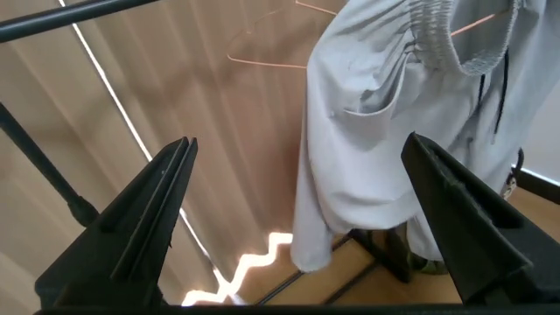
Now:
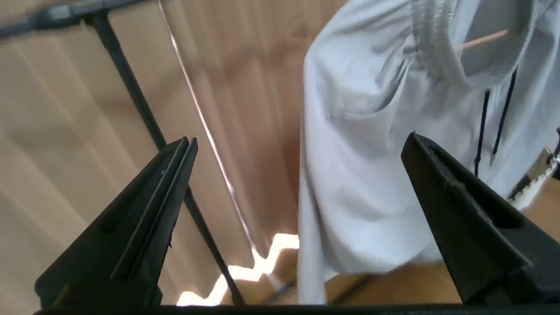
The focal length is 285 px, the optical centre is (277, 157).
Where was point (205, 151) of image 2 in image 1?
hidden
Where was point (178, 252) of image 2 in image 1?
hidden
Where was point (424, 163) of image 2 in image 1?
on the gripper
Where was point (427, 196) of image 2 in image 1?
on the gripper
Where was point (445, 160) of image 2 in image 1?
on the gripper
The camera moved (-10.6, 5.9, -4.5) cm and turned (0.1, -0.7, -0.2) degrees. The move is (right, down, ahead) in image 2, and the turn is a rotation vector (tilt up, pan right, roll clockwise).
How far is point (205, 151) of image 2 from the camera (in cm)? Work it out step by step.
Same point in image 1: hidden, so can't triangulate
Depth ≈ 66.8 cm
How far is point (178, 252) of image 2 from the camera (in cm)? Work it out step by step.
Same point in image 1: hidden, so can't triangulate
Depth ≈ 81.0 cm
